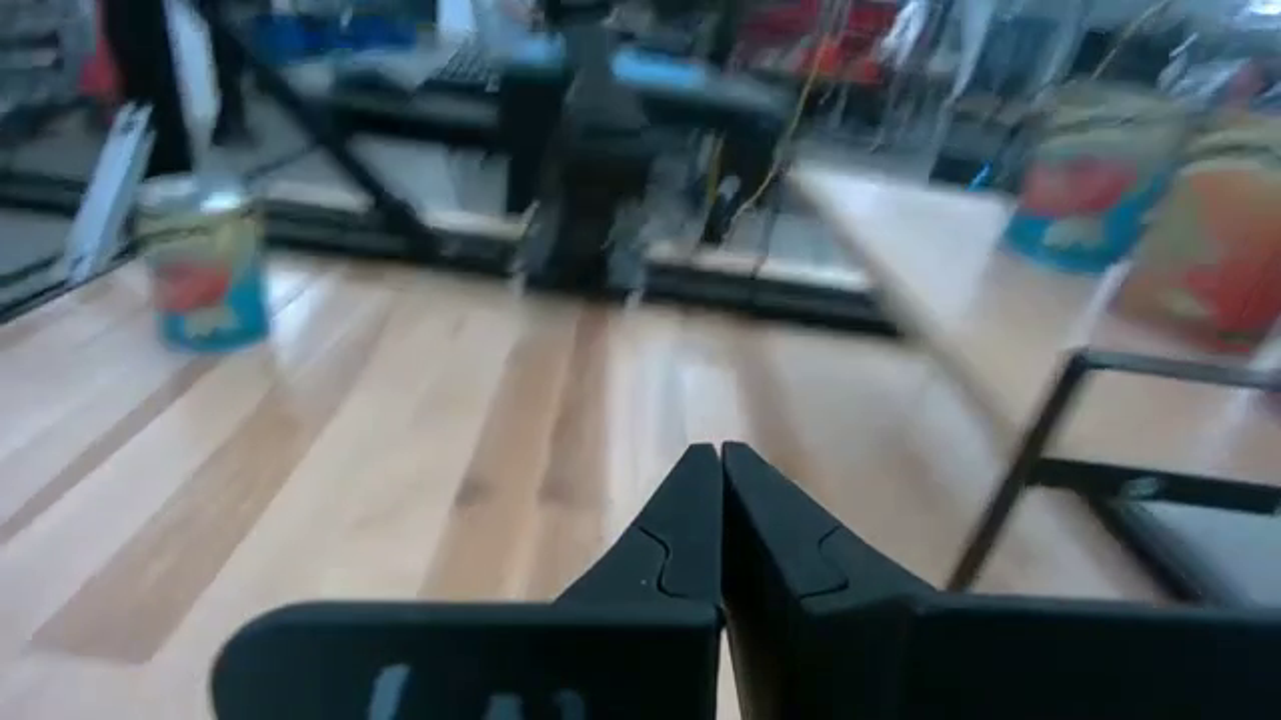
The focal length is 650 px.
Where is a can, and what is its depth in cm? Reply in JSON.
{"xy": [197, 223], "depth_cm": 39.6}
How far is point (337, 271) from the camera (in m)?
0.58
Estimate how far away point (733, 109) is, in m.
0.97
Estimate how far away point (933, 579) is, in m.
0.35
